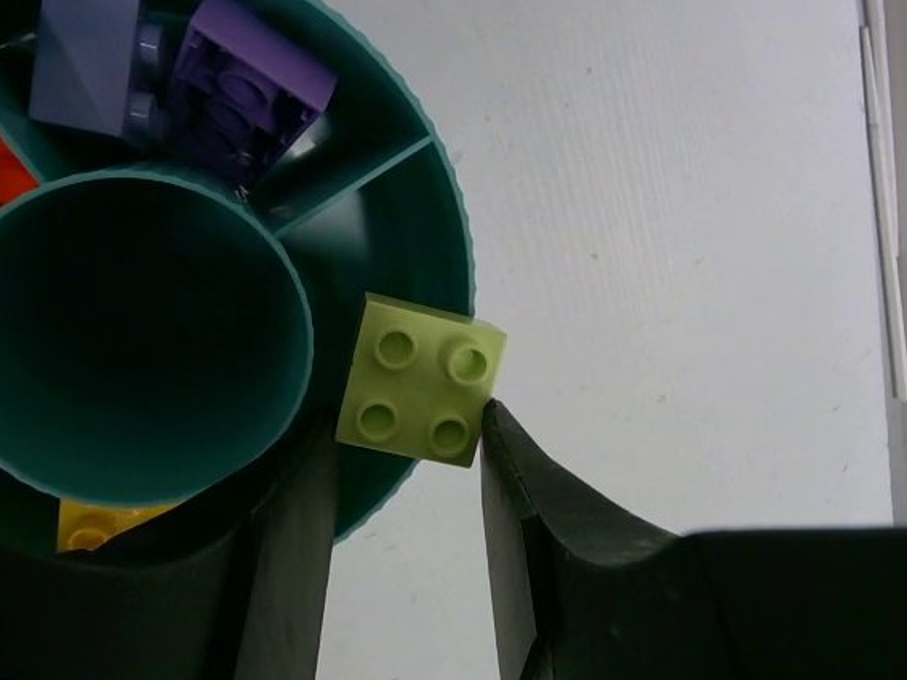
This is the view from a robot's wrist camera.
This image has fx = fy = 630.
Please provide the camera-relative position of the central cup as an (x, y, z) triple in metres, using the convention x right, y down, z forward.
[-0.091, -0.003, 0.183]
